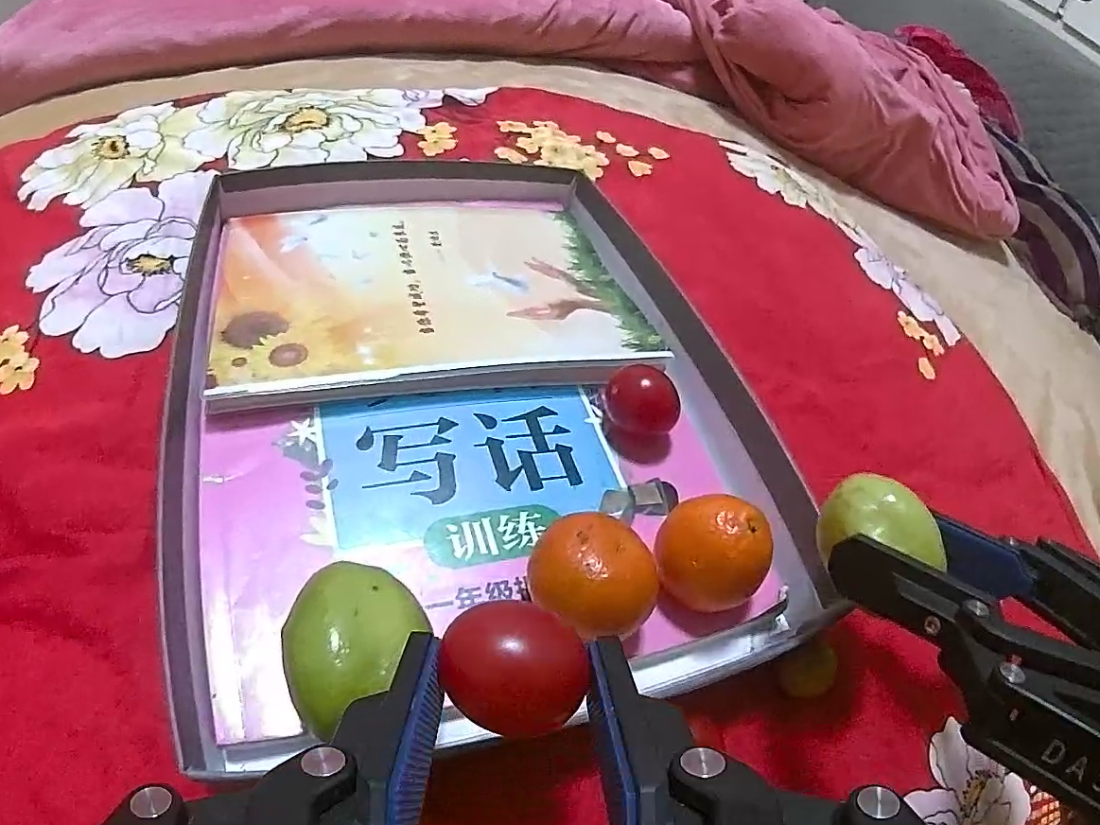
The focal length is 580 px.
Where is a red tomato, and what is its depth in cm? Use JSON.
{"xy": [515, 670], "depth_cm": 10.7}
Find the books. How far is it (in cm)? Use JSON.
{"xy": [419, 308], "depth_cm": 25.2}
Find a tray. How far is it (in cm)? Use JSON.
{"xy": [183, 517], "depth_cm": 16.9}
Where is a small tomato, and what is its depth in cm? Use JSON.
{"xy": [641, 400], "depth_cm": 23.0}
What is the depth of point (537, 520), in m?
0.21
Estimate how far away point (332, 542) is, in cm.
19.2
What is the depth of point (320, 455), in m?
0.21
